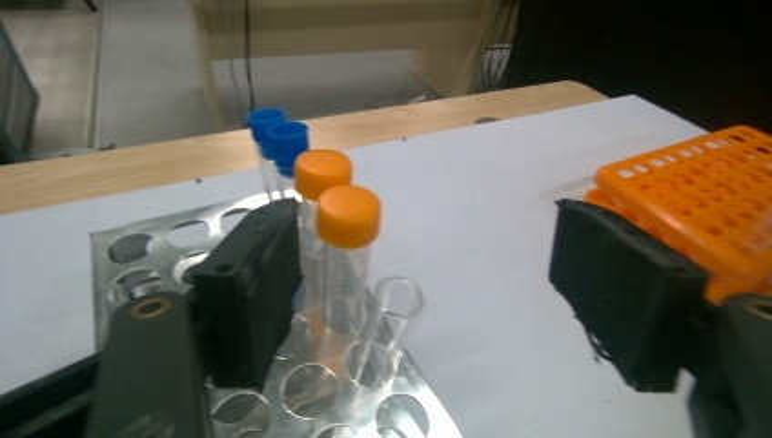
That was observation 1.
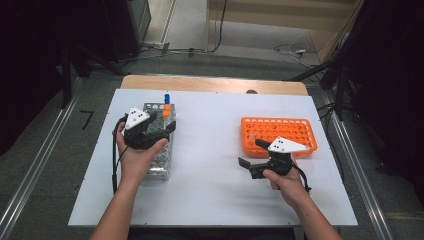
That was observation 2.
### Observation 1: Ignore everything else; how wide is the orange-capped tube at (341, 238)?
1.9 cm.

